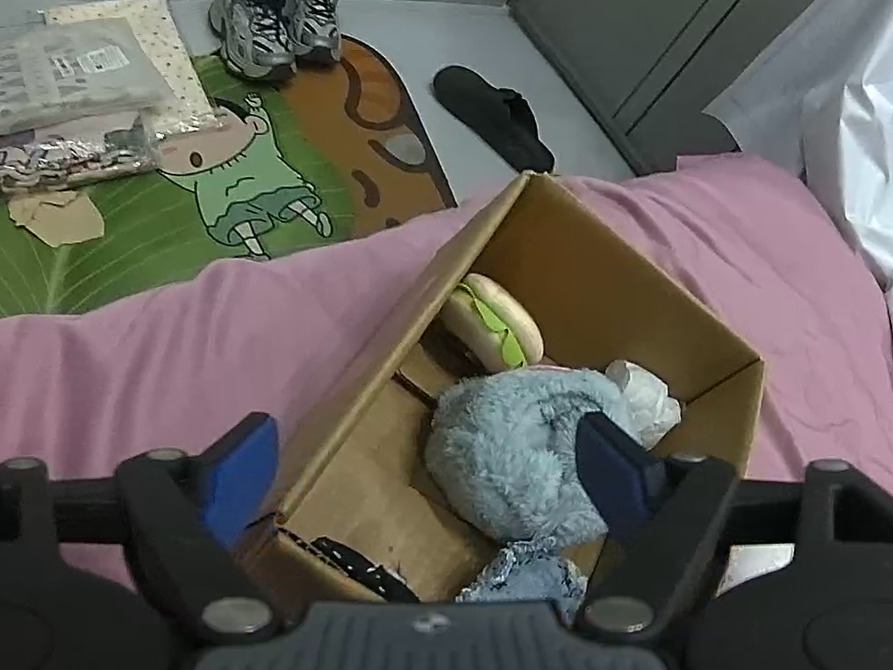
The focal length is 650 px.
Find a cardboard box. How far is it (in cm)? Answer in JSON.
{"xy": [354, 481], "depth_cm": 26.1}
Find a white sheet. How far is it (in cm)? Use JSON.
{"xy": [881, 96], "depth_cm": 56.9}
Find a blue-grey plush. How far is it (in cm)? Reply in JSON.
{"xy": [501, 449], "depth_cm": 23.8}
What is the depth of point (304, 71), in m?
1.081
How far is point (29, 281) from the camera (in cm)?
66.7
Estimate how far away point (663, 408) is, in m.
0.299
